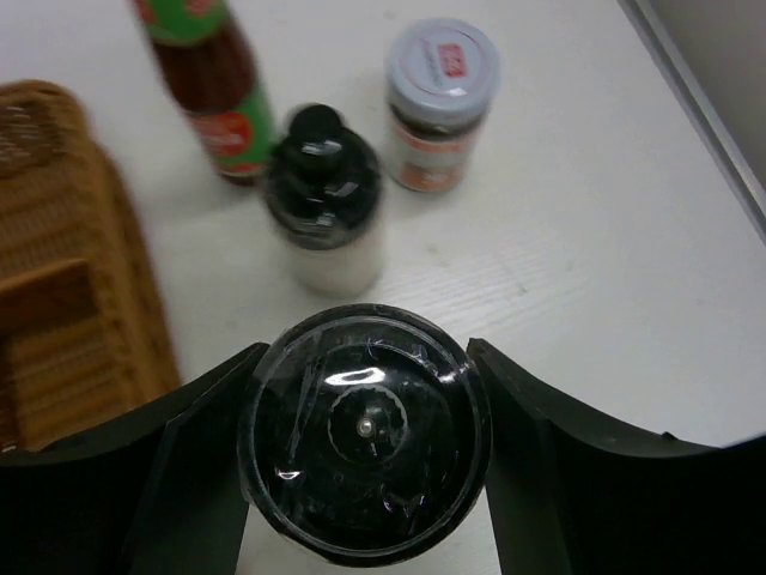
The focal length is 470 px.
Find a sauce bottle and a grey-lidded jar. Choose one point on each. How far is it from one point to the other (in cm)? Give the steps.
Sauce bottle: at (204, 54), depth: about 22.1 cm
Grey-lidded jar: at (443, 80), depth: about 24.7 cm
Offset in the image plane: about 11.7 cm
Depth offset = 24.7 - 22.1 = 2.6 cm
Distance = sqrt(offset in the image plane^2 + depth offset^2) = sqrt(11.7^2 + 2.6^2) = 12.0 cm
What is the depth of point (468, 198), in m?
0.33
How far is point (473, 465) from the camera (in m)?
0.11
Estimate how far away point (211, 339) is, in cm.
30.3
